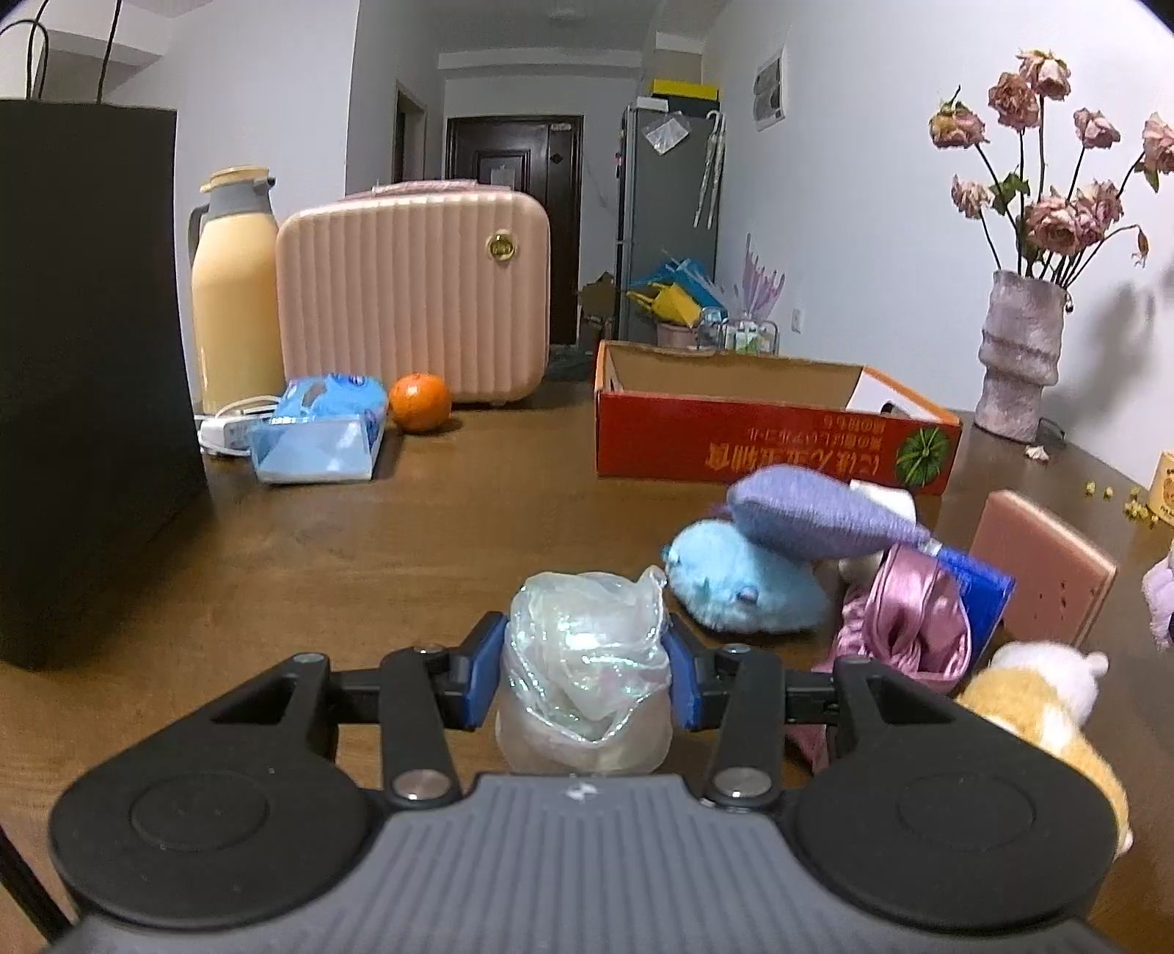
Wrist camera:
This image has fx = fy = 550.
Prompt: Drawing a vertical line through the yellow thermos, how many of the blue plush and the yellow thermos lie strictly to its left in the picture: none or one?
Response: none

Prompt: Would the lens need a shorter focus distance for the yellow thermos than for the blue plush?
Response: no

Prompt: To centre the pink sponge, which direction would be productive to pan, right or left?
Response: right

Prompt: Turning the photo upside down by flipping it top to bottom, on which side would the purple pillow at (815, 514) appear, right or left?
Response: right

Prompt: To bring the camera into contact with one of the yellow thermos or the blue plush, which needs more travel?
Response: the yellow thermos

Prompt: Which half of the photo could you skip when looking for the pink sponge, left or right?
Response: left

